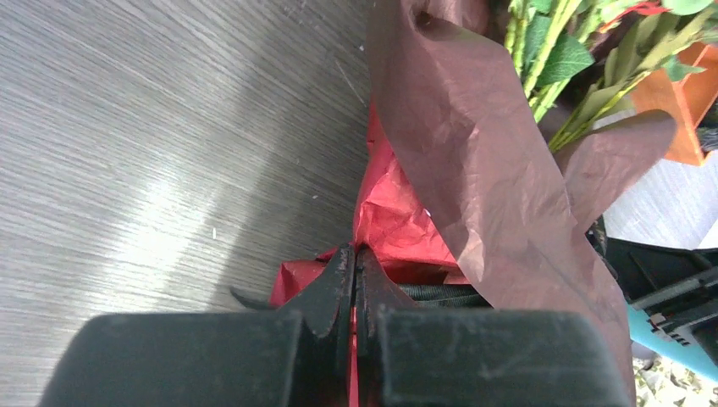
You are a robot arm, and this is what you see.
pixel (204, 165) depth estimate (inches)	8
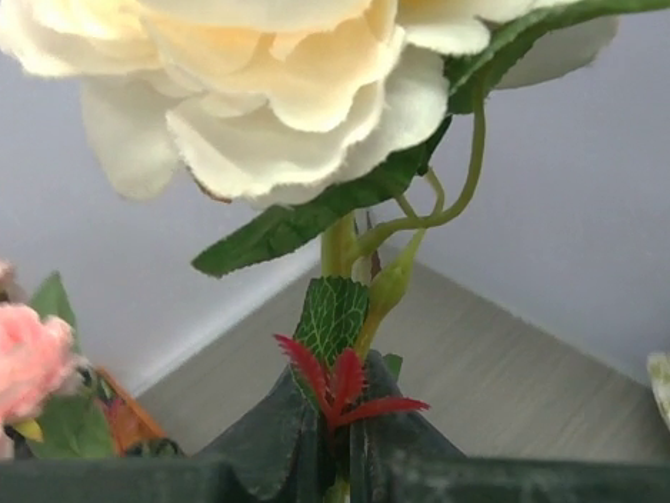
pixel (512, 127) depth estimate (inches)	23
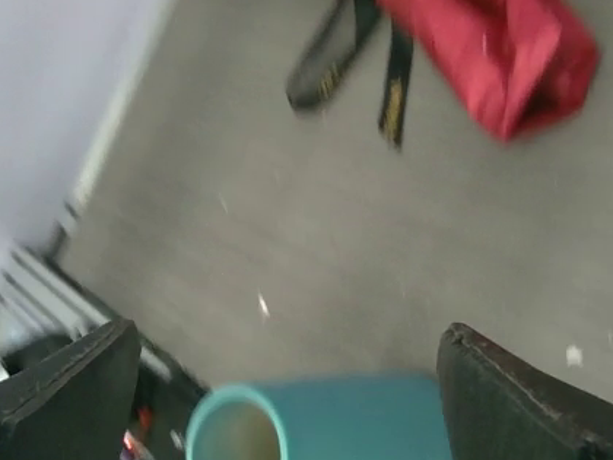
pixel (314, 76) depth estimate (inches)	24
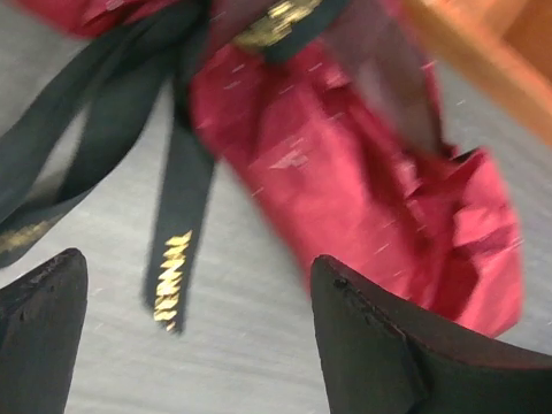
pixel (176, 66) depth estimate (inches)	7
